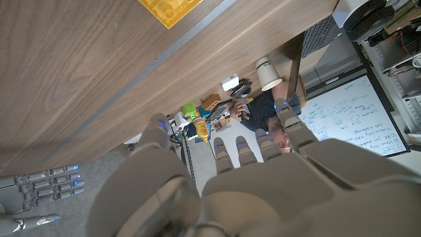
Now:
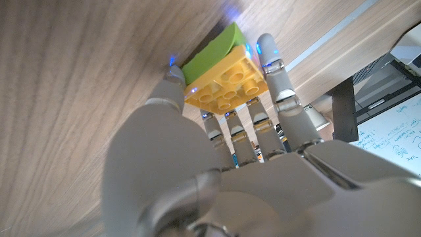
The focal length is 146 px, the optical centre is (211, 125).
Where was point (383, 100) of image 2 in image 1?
[337, 77]
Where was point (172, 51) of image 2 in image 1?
out of view
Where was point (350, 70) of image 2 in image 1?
[298, 24]
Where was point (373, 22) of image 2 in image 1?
out of view
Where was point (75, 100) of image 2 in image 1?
out of view
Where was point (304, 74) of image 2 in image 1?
[253, 13]
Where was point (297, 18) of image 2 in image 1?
out of view
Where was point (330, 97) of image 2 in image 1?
[290, 60]
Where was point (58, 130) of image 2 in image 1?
out of view
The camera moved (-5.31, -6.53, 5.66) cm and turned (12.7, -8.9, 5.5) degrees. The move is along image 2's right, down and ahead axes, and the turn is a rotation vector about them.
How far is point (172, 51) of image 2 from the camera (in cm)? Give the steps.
Same point in image 1: out of view, so can't triangulate
Depth by eye ≈ 12.1 cm
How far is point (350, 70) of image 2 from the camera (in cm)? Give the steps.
Same point in image 1: (298, 24)
Lens distortion: small, but non-square pixels can throw off triangulation
Depth by eye ≈ 34.5 cm
